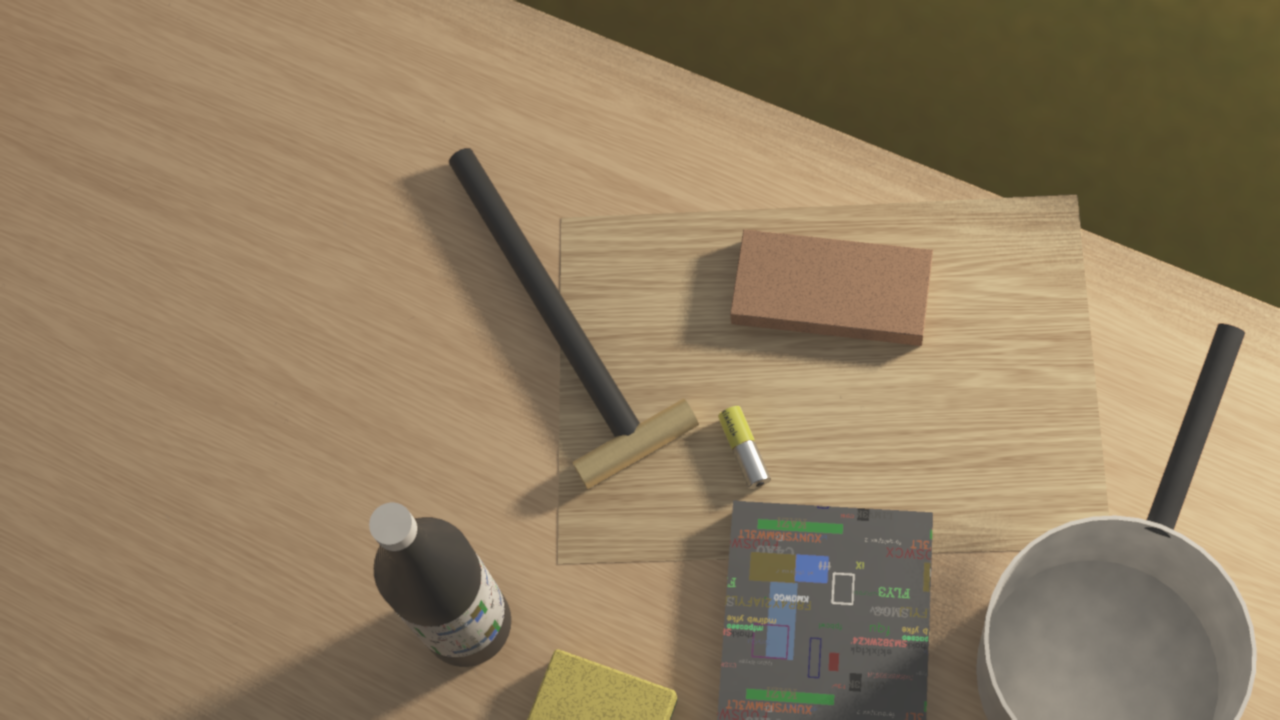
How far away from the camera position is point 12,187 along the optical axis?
176.0 centimetres

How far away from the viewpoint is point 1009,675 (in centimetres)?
151.1

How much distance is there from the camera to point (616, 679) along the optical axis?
1.515m

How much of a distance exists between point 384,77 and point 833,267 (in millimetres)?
471

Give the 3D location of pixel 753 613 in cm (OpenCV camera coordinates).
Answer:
(9.3, 20.7, 152.7)

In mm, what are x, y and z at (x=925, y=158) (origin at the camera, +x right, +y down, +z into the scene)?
(340, -240, 2227)

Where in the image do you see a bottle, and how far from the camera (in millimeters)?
(438, 586), 1367 millimeters

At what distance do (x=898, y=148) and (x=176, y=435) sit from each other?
0.979m

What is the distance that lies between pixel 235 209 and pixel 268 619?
1.285 feet

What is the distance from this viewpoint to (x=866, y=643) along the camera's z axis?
1.510 m

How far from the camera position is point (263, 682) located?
1.568m

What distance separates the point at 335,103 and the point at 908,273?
0.564 metres

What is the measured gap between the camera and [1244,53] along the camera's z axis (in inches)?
68.39

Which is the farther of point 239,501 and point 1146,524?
point 239,501

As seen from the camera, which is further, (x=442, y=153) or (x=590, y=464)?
(x=442, y=153)

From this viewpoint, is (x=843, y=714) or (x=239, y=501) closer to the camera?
(x=843, y=714)

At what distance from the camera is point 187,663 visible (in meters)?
1.580

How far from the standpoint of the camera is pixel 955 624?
1534 mm

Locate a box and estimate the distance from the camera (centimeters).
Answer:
[832, 287], 162.3 centimeters
